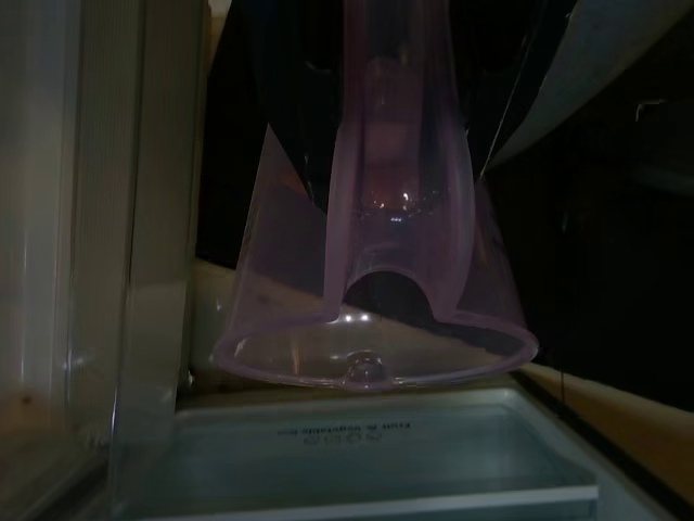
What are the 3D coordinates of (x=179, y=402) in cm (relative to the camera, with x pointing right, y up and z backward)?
(-23.7, -19.2, -61.7)

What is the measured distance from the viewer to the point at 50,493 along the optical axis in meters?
0.347

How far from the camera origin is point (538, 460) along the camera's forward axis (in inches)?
16.91

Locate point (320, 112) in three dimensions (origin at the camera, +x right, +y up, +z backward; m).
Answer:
(-0.004, 0.025, -0.069)

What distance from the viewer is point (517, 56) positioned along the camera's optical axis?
64mm

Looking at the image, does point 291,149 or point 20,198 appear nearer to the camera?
point 291,149

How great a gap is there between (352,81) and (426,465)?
44.3 cm

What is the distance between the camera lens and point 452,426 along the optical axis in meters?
0.536

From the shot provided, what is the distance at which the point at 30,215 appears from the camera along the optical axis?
0.329 m

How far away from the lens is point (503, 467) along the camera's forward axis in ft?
1.378

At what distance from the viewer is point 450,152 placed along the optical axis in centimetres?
7.4

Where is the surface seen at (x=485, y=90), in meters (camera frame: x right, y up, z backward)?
(0.022, 0.028, -0.068)

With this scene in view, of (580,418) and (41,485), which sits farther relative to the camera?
(580,418)

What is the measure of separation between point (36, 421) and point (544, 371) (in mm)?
633

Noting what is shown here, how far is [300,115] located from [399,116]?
0.017 meters

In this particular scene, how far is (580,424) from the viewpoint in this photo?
18.07 inches

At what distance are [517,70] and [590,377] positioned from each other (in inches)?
27.91

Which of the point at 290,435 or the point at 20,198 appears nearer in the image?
the point at 20,198

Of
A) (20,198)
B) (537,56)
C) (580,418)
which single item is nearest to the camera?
(537,56)

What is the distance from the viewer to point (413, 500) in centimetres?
37.3

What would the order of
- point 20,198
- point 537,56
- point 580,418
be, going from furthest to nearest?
point 580,418
point 20,198
point 537,56

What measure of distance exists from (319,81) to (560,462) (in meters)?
0.464

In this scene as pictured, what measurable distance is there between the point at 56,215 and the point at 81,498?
0.824 feet
